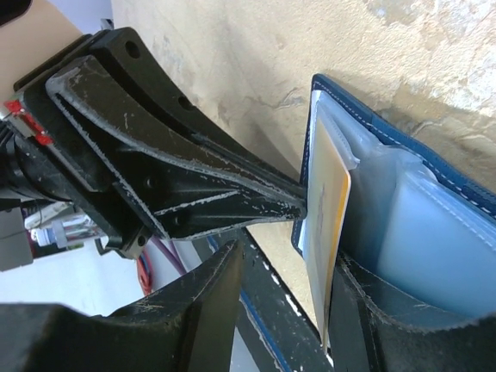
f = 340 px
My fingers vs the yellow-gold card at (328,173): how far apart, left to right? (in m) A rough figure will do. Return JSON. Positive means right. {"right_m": 0.02}
